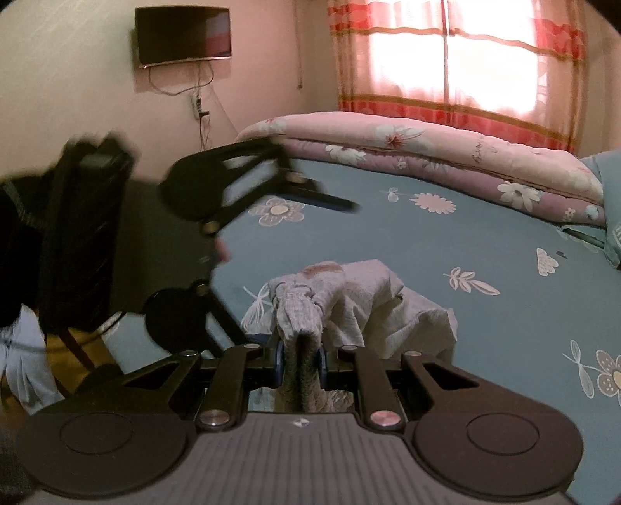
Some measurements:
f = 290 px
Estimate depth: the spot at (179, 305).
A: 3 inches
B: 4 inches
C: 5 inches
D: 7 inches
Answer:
D
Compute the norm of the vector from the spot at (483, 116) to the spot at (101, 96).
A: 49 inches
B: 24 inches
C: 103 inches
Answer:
C
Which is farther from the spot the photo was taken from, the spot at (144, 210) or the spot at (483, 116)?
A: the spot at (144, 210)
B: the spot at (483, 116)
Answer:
B
